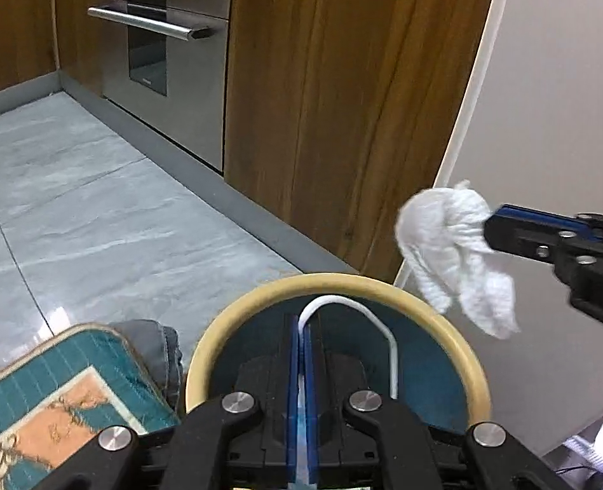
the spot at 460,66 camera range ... 37.4 cm
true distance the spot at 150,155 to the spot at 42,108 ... 65.3 cm
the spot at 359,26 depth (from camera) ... 42.7 cm
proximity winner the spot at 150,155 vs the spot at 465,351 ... the spot at 465,351
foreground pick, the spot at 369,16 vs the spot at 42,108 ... the spot at 369,16
